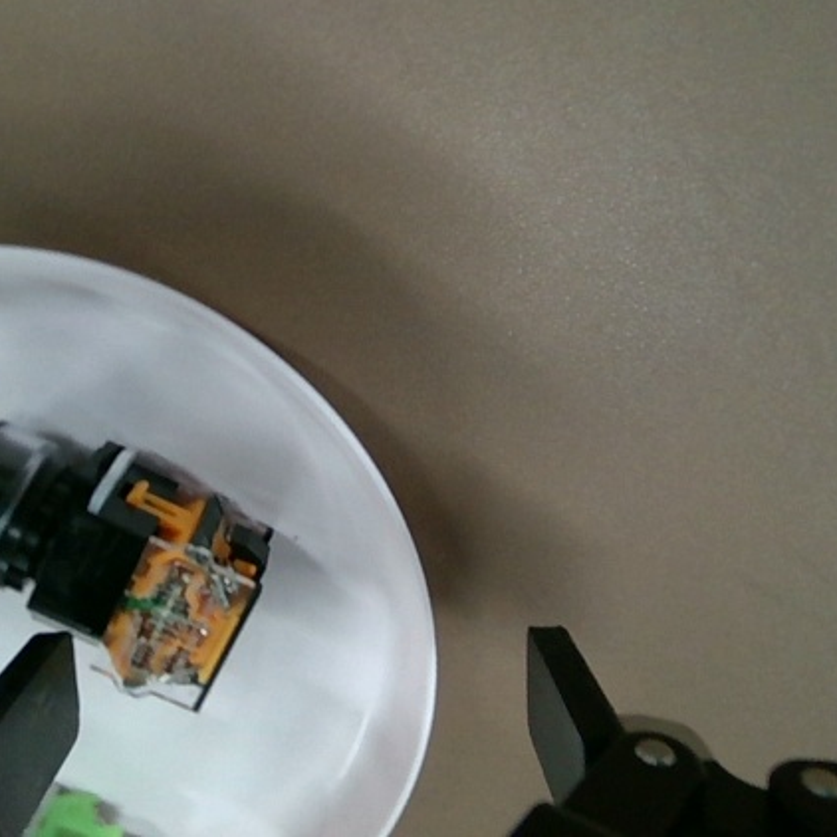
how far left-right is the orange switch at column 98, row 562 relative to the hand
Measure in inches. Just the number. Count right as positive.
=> -1.6
